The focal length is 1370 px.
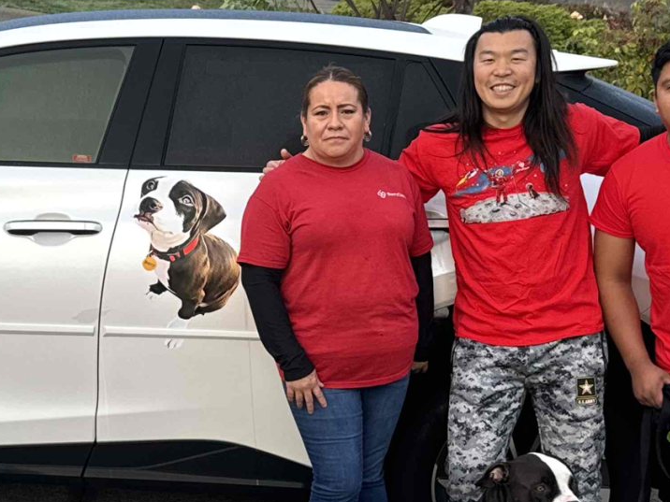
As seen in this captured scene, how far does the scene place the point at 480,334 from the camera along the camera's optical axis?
11.4 feet

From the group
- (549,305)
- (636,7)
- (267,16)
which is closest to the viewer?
(549,305)

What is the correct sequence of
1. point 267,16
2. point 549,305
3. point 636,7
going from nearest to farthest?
point 549,305 → point 267,16 → point 636,7

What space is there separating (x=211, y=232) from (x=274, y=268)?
451mm

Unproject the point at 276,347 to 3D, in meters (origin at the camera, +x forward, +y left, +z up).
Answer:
(3.31, 0.14, -0.23)

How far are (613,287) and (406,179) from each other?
0.58 metres

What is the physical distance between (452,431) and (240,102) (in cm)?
109

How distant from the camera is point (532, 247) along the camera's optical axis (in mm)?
3441

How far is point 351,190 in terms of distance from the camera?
3317 mm

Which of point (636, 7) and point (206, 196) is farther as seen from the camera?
point (636, 7)

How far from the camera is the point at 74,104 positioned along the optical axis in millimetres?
3857

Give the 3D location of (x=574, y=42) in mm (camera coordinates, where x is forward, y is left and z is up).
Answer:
(8597, -1443, 1277)

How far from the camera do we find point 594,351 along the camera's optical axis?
3.50 meters

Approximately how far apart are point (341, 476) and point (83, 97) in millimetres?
1299

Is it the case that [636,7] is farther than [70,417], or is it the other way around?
[636,7]

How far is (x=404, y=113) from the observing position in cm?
388

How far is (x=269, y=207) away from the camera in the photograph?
3.28 meters

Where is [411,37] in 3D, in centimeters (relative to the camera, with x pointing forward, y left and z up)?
(399, -22, 61)

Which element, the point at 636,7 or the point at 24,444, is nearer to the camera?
the point at 24,444

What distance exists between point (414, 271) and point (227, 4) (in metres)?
5.66

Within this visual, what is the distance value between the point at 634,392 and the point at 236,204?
3.71 ft

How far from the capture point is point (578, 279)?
3491mm

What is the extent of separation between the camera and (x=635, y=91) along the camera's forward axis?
7.40 metres
